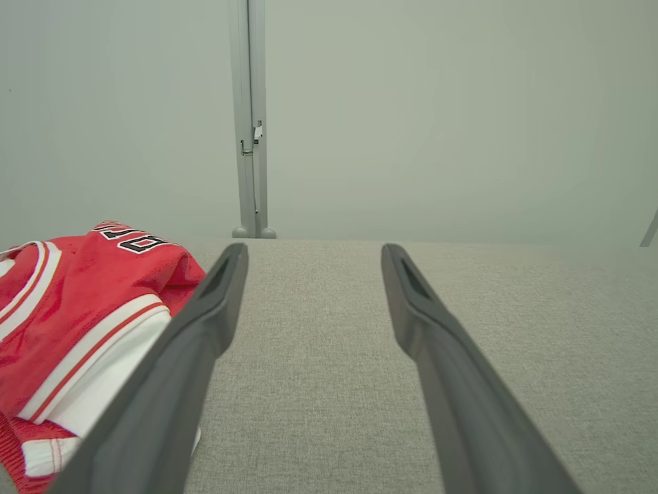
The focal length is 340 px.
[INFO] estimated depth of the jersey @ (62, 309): 0.21 m.
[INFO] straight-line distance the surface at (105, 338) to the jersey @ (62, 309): 0.04 m.
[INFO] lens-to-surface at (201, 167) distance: 0.69 m.
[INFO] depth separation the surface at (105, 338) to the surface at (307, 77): 0.43 m.
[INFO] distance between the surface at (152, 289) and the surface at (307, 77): 0.54 m.
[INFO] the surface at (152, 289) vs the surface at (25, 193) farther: The surface at (25, 193).
